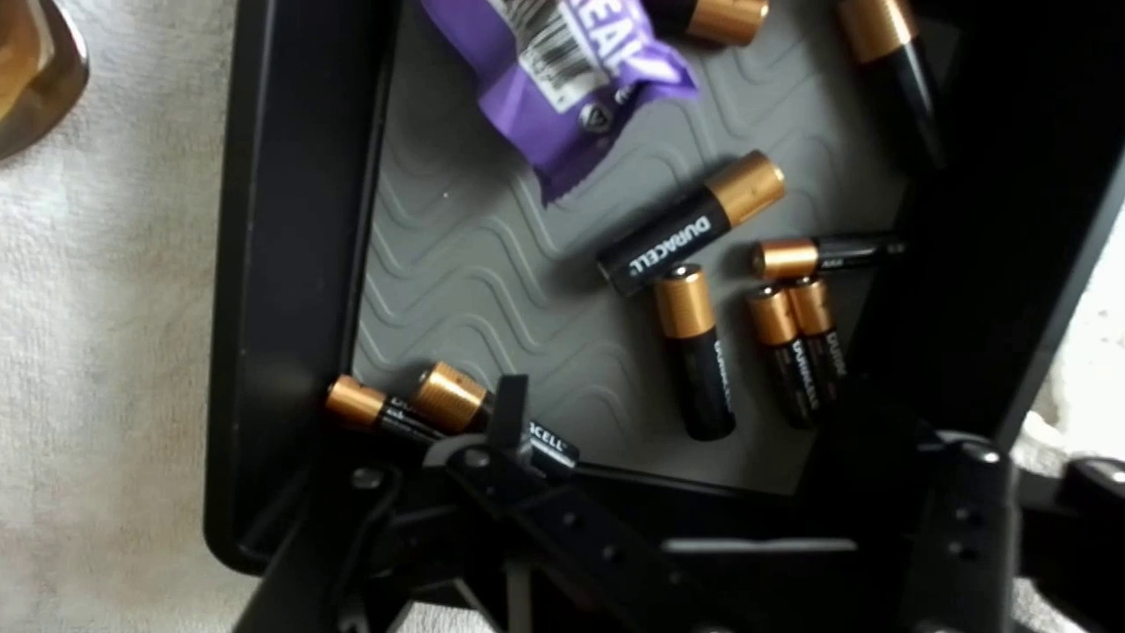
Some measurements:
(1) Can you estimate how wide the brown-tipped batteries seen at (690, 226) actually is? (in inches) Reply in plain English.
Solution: A grasp on the brown-tipped batteries seen at (690, 226) requires a jaw opening of about 0.5 inches.
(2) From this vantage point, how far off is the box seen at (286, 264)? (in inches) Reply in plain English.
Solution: The box seen at (286, 264) lies at roughly 5.3 inches from the camera.
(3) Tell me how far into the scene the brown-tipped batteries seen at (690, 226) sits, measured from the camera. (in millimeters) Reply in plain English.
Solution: The brown-tipped batteries seen at (690, 226) appears at a camera distance of 157 millimeters.
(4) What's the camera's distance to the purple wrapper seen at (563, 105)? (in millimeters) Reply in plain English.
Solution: The camera is separated from the purple wrapper seen at (563, 105) by 136 millimeters.
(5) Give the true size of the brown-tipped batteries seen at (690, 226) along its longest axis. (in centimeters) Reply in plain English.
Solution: The estimated length of the brown-tipped batteries seen at (690, 226) is 4.9 centimeters.
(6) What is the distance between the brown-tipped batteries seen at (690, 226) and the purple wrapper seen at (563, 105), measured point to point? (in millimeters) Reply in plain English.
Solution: The brown-tipped batteries seen at (690, 226) and the purple wrapper seen at (563, 105) sit about 43 millimeters from each other.
